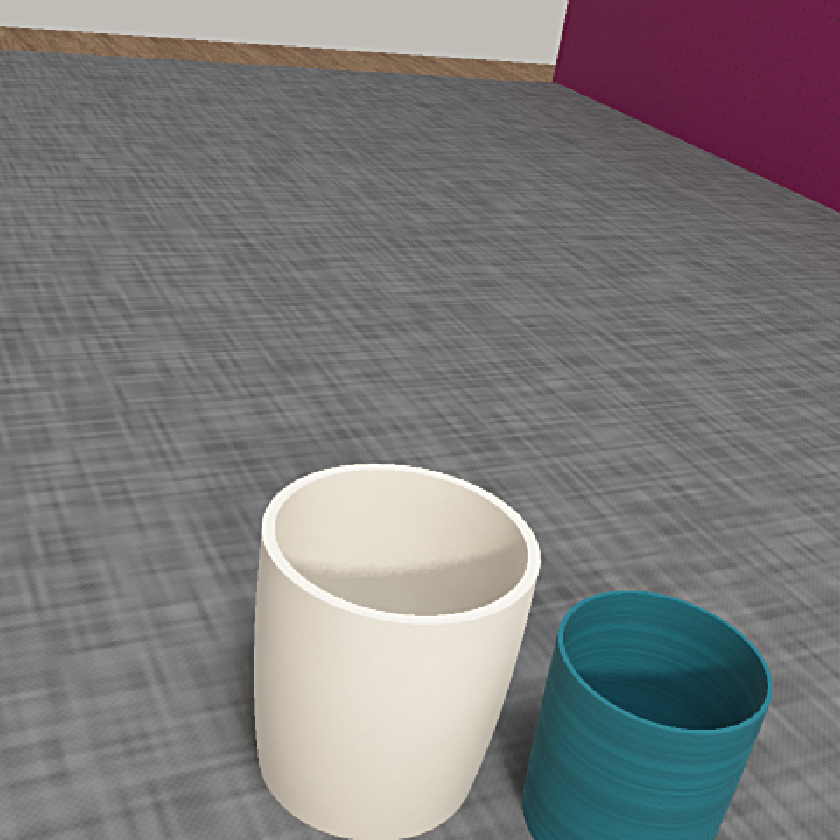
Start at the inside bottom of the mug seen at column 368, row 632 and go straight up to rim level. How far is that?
8.4 centimetres.
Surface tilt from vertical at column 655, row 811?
1 deg.
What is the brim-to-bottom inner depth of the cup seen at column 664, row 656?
5.7 centimetres.
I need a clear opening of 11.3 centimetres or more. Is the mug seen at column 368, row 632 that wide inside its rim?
No.
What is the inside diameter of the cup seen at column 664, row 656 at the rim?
6.1 centimetres.
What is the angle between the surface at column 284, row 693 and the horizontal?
87 deg.
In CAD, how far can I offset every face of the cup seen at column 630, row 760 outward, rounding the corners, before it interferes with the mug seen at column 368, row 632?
1.0 centimetres.
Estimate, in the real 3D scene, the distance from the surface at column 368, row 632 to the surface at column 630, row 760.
8.2 centimetres.
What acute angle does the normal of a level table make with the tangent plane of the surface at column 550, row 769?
2 deg.
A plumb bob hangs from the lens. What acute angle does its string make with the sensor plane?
27 deg.
